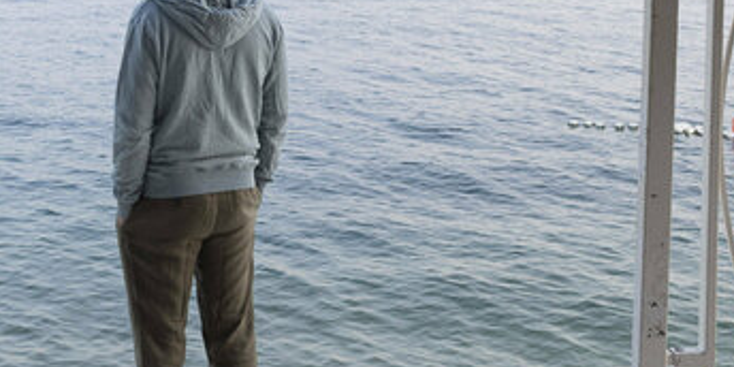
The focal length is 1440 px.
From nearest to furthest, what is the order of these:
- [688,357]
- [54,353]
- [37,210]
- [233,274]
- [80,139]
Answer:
1. [688,357]
2. [233,274]
3. [54,353]
4. [37,210]
5. [80,139]

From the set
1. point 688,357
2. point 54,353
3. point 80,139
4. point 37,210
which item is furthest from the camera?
point 80,139

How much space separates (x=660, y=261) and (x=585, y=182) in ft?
41.8

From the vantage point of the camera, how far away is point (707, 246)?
2.74 meters

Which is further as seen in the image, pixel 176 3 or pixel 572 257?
pixel 572 257

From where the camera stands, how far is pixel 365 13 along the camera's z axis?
2846 centimetres

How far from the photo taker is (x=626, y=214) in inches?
544

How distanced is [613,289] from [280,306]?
8.50 feet

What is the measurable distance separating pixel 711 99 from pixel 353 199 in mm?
11385

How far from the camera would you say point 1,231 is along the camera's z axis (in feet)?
41.5

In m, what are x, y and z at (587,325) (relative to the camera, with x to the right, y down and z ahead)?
(1.51, 0.98, 10.00)

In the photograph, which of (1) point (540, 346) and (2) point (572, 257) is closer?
(1) point (540, 346)

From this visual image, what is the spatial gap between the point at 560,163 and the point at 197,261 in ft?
43.4

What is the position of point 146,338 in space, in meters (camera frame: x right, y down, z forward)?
(-0.50, 0.35, 3.25)

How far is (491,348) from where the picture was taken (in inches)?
369

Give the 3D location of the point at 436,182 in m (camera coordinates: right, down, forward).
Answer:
(0.72, -0.01, 15.04)

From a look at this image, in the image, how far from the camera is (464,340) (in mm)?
9568

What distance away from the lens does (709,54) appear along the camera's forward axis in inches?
108

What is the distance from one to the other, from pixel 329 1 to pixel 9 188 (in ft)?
53.6

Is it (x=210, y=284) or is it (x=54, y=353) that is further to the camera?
(x=54, y=353)

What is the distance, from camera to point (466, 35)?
26.5m

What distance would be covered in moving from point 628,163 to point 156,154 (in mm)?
13933

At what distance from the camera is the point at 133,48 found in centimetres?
308
